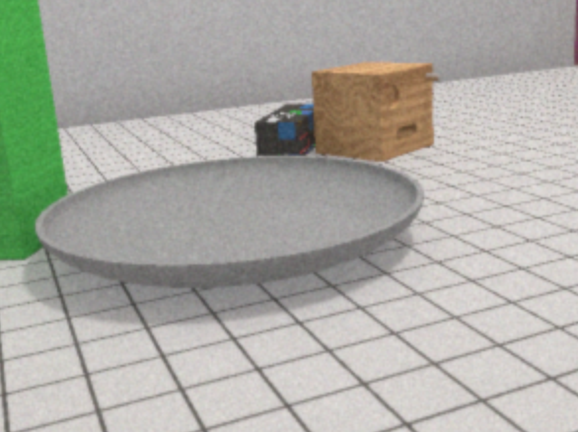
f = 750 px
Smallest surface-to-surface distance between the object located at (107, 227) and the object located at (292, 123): 91 mm
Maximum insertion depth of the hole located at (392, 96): 4 mm
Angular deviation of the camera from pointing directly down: 73°
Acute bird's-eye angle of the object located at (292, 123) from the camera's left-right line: 74°
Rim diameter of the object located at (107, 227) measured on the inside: 197 mm
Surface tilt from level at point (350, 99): 90°
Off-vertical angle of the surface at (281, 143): 0°
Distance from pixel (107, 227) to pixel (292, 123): 203 mm
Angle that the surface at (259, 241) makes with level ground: 0°
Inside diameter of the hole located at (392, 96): 18 mm
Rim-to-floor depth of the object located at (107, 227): 22 mm
